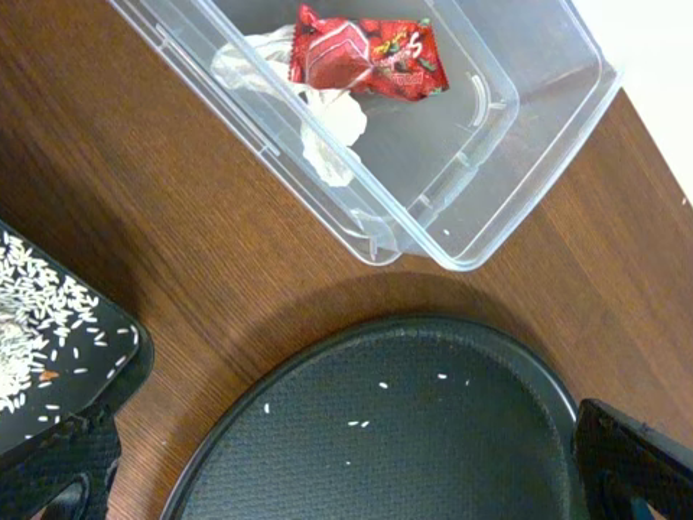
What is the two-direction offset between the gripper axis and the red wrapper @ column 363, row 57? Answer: right: 0.8 centimeters / up: 5.8 centimeters
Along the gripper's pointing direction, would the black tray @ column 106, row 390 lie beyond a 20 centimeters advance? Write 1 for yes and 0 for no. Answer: 0
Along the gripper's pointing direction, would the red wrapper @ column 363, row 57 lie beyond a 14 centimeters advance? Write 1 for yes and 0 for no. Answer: 1
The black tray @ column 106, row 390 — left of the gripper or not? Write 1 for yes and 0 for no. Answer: 1
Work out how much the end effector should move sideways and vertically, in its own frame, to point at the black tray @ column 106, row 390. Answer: left: 14.2 centimeters / down: 11.6 centimeters
